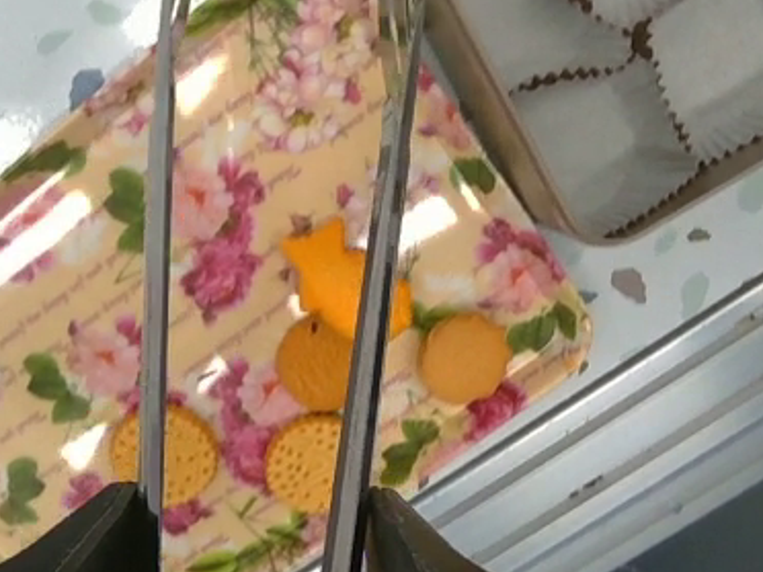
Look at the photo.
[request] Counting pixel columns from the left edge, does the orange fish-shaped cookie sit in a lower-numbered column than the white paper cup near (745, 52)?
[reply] yes
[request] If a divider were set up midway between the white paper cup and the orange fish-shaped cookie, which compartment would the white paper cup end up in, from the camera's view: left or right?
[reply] right
